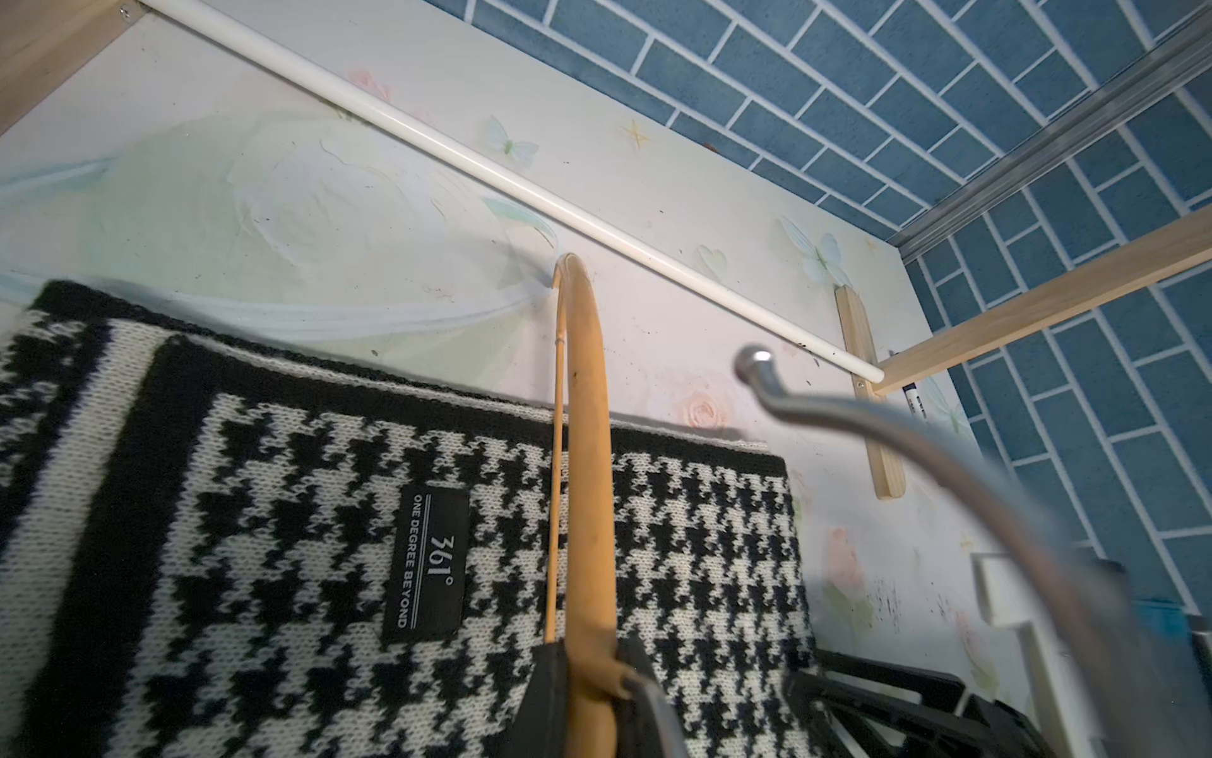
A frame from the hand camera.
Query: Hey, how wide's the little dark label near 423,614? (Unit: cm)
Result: Probably around 2.8 centimeters.
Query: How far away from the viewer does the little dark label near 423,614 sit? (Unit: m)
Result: Roughly 0.164 meters from the viewpoint.
